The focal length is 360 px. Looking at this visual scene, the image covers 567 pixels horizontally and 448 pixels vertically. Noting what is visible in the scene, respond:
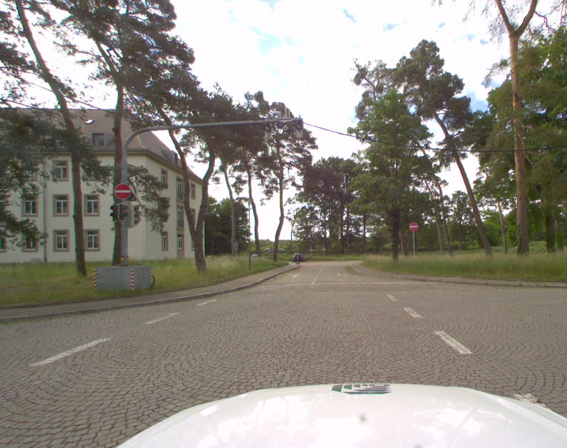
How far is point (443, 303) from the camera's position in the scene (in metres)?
9.39

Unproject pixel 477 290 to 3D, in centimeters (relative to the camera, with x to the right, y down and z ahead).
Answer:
(742, 247, 1233)

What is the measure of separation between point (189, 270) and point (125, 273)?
7.15 meters

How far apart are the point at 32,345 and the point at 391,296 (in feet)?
29.7

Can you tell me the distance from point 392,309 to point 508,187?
23294mm

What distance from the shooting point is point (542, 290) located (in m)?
11.6

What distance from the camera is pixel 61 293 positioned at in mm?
14034

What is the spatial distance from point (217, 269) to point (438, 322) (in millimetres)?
16149

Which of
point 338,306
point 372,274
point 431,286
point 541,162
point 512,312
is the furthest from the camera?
point 372,274

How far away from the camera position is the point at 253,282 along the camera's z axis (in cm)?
1897

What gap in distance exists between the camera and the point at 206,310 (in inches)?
398

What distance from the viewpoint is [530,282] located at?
13879 millimetres

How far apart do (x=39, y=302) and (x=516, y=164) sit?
75.6 ft

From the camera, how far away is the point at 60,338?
7.74 metres

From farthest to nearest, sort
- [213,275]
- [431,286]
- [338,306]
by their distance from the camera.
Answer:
[213,275]
[431,286]
[338,306]

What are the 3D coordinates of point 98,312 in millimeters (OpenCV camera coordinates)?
(-5304, 2621, 11795)

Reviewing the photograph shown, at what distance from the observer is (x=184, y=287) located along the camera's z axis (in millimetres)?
16573

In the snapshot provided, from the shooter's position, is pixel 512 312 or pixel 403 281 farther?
pixel 403 281

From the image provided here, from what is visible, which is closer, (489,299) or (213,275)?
(489,299)

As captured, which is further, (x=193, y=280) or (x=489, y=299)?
(x=193, y=280)

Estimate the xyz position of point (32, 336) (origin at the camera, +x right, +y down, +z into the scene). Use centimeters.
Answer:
(-483, 224, 812)

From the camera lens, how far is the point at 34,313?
11.5 meters

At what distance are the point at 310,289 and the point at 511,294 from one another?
776cm
